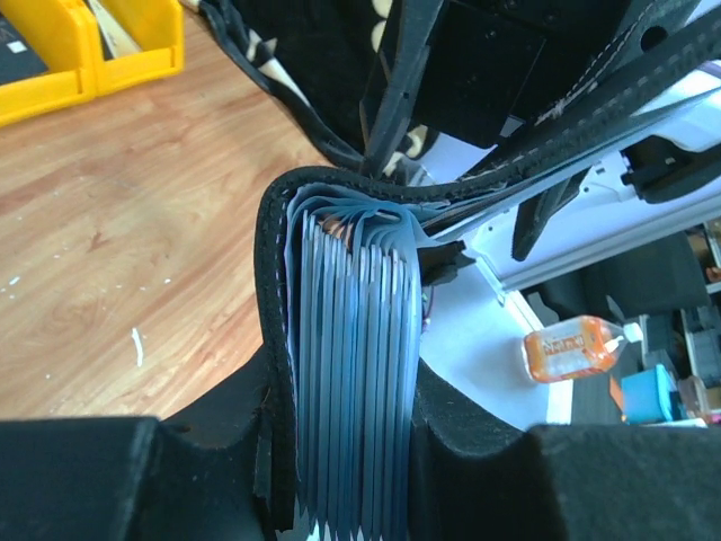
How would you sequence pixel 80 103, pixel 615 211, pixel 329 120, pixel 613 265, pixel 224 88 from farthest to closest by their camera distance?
pixel 613 265, pixel 615 211, pixel 329 120, pixel 224 88, pixel 80 103

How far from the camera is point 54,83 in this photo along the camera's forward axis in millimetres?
403

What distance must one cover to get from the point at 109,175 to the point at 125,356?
17.6cm

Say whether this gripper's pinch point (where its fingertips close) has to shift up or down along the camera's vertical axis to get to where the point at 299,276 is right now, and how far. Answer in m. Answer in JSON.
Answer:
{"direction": "up", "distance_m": 0.019}

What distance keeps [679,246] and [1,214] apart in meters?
3.000

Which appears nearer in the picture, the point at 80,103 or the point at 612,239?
the point at 80,103

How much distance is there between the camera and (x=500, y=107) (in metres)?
0.207

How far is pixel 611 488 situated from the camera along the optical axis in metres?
0.032

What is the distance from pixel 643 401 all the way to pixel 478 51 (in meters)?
4.441

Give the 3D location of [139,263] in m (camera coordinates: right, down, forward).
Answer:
(-0.206, -0.007, 0.446)

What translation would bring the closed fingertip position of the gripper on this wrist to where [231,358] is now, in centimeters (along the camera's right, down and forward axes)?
(-12.5, 6.8, 33.2)

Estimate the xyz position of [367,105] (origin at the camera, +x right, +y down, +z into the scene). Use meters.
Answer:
(0.003, -0.073, 0.215)

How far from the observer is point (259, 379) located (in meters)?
0.098

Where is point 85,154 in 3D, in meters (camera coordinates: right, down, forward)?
(-0.257, -0.108, 0.445)

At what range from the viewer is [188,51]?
1.946 feet

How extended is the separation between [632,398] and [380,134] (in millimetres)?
4545

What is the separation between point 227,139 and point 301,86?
0.152m

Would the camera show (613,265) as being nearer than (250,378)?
No

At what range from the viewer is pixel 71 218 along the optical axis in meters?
0.415

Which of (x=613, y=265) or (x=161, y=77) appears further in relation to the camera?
(x=613, y=265)

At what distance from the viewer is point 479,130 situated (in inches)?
8.49

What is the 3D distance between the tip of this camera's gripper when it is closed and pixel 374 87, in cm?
12.1

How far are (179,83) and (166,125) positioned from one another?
7.0 cm

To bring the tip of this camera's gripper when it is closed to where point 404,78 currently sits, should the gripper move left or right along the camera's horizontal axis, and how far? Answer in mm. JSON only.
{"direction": "right", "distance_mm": 18}

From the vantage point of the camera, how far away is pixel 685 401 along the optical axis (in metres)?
4.200

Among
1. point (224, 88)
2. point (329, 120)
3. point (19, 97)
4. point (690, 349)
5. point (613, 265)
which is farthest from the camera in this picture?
point (690, 349)

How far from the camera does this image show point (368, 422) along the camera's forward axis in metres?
0.087
